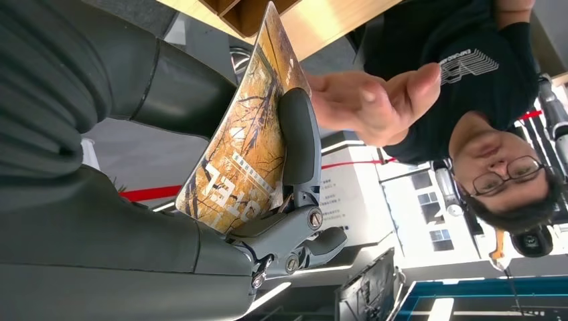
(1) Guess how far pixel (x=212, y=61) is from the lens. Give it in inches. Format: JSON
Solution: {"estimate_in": 59.9}
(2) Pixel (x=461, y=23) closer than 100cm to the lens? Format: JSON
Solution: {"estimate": true}
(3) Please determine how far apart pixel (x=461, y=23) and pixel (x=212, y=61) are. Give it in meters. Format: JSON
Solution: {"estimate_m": 1.182}
